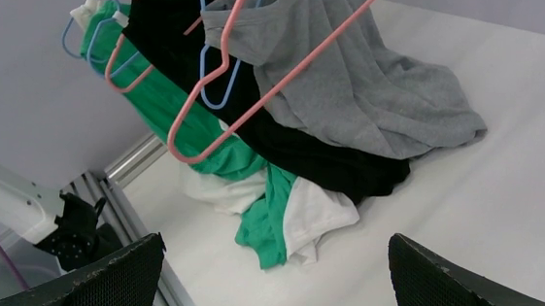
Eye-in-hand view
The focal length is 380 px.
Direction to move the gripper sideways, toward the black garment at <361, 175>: right.
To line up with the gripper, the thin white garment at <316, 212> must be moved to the left in this image.
